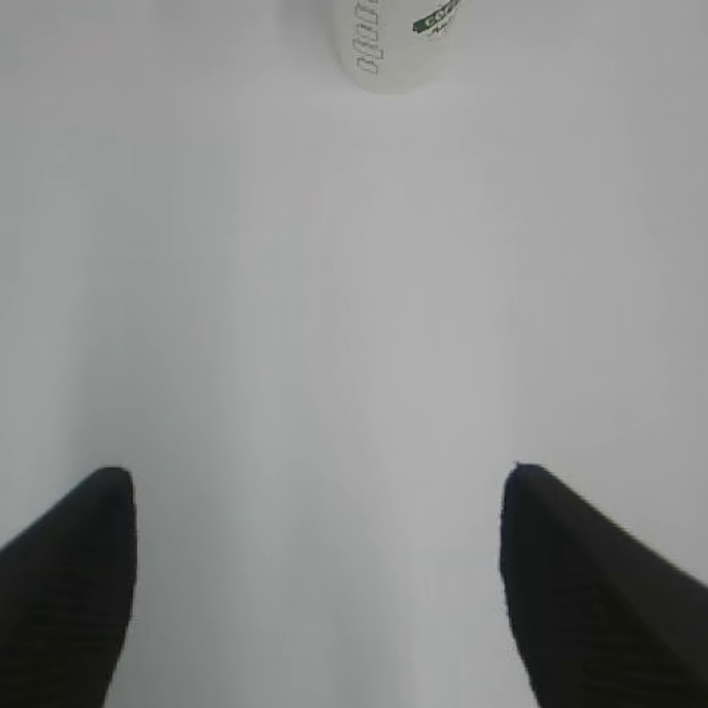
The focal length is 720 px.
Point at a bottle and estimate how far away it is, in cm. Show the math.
Location: (391, 40)
Endpoints: (338, 46), (446, 46)
Size in the image = 446 - 338 = 108 px
Actual size ≈ 5.7 cm
Distance from the camera = focal length * actual size / size in the image = 720 * 5.7 / 108 = 38.0 cm
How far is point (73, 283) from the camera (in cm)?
36.5
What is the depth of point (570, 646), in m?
0.091
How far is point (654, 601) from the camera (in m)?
0.079
